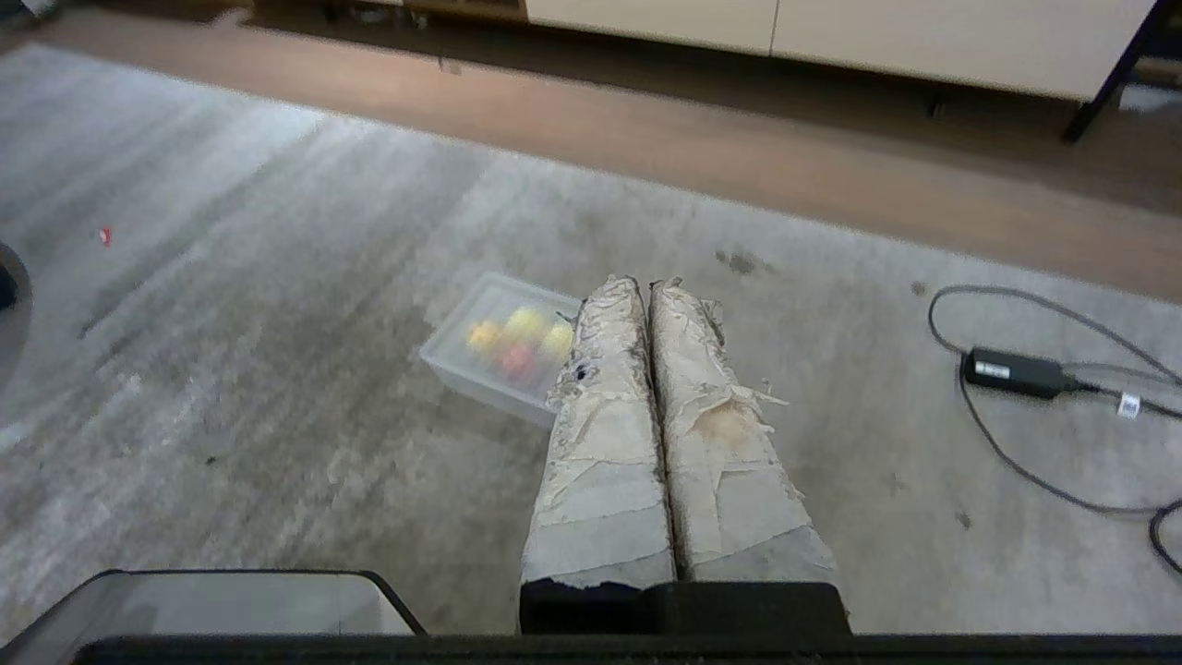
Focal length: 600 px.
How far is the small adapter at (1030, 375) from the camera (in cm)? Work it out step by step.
Actual size ≈ 15.1 cm
Opposite edges: (962, 362), (1078, 385)
Size in the image = sqrt((1078 - 962)^2 + (385 - 362)^2) = 118 px
Distance = focal length * actual size / size in the image = 600 * 15.1 / 118 = 76.8 cm
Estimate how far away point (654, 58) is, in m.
1.45
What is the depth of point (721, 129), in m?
1.24
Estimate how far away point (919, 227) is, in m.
1.02
